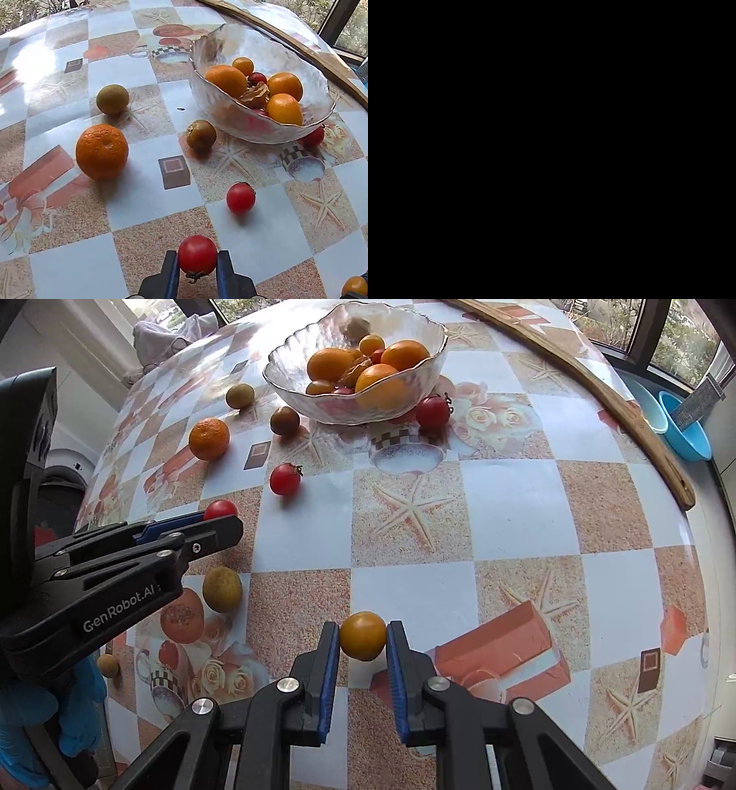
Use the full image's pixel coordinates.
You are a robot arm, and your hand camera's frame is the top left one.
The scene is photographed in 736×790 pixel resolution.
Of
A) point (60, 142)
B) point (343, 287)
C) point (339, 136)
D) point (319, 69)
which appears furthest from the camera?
point (319, 69)

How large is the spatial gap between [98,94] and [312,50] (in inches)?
12.68

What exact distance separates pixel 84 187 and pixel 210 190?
0.09 metres

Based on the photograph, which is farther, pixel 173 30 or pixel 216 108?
pixel 173 30

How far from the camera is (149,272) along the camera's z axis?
0.12m

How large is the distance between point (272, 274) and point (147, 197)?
0.330ft

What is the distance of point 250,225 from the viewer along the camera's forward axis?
0.15 m

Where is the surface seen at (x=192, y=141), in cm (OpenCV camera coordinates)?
(0.6, -0.6, 16.9)

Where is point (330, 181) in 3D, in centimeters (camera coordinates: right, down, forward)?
(13.2, 2.3, 17.7)

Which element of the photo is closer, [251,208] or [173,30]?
[251,208]

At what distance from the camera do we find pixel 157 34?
27.3cm

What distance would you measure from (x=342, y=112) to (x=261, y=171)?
0.532 ft

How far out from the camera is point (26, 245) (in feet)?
0.41

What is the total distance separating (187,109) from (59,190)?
0.12 meters

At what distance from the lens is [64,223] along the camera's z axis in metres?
0.14

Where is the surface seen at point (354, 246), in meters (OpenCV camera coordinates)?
(0.146, 0.075, 0.144)

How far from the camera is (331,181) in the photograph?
6.96 inches

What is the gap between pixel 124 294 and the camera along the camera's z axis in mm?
116

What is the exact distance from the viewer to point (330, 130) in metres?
0.21

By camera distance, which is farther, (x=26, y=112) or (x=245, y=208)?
(x=26, y=112)

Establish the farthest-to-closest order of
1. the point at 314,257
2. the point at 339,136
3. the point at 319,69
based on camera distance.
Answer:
the point at 319,69, the point at 339,136, the point at 314,257

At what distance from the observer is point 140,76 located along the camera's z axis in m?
0.22

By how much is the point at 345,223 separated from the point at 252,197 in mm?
98
